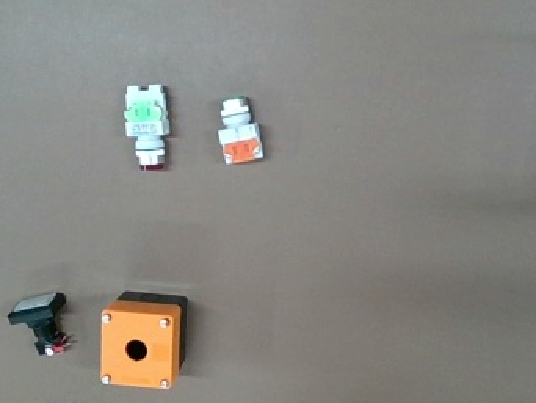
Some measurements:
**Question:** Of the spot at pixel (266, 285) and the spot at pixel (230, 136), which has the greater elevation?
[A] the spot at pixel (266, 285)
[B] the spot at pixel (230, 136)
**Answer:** [B]

